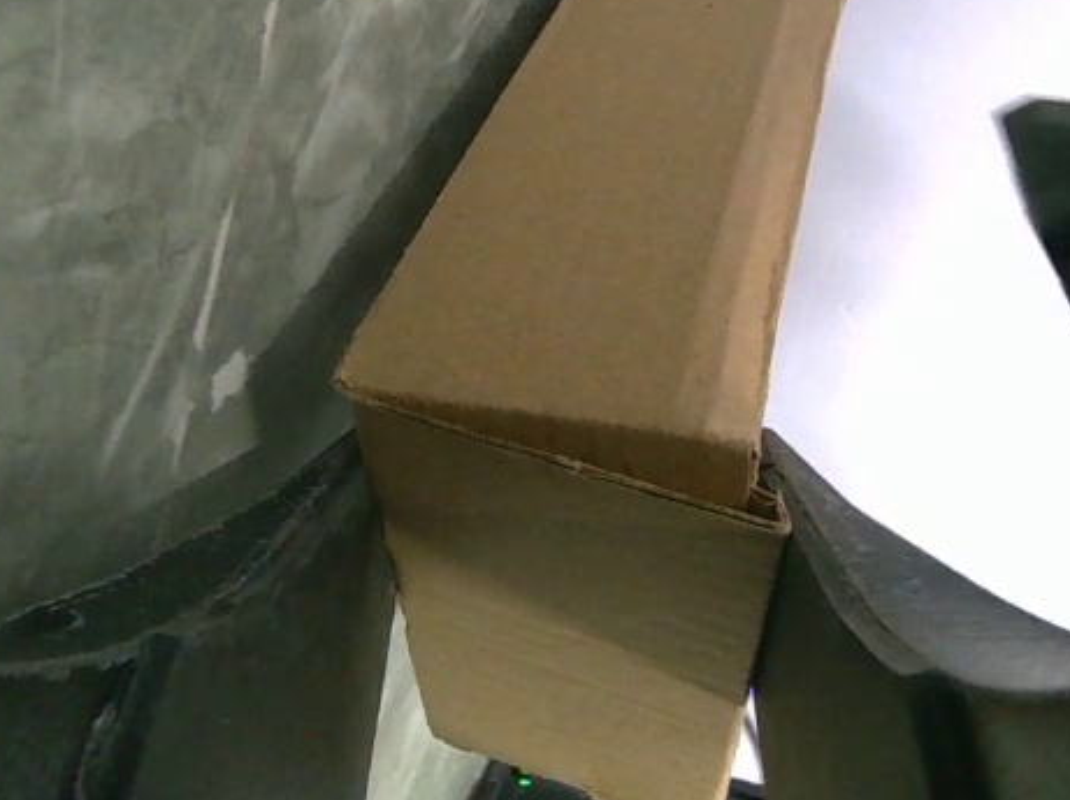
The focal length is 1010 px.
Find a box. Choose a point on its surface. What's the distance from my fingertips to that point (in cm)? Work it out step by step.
Where the fingertips would meet: at (576, 441), depth ~ 14.9 cm
Box: at (555, 374), depth ~ 11.8 cm
Ahead = object depth - fingertip depth = 11.8 - 14.9 = -3.1 cm
Right of the fingertips ~ -0.1 cm
Down from the fingertips ~ -1.1 cm
Straight-line distance = sqrt(ahead**2 + right**2 + down**2) = sqrt((-3.1)**2 + (-0.1)**2 + (-1.1)**2) = 3.3 cm
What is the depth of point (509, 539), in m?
0.129
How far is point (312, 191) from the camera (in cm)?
12.6
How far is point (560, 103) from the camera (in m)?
0.156
